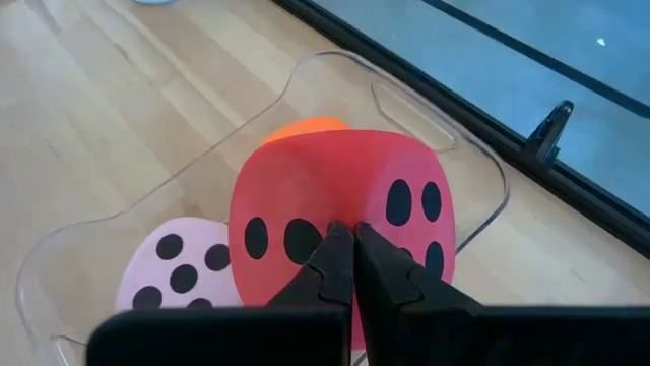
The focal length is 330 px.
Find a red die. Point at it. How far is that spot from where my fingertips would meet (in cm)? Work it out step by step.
Where the fingertips would meet: at (355, 236), depth: about 10.9 cm
Red die: at (350, 176), depth: about 11.4 cm
Ahead = object depth - fingertip depth = 11.4 - 10.9 = 0.5 cm
Right of the fingertips: about -0.1 cm
Down from the fingertips: about -2.0 cm
Distance = sqrt(ahead^2 + right^2 + down^2) = sqrt(0.5^2 + (-0.1)^2 + (-2.0)^2) = 2.1 cm
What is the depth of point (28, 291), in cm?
28.0
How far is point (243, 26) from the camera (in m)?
0.421
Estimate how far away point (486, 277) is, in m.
0.284
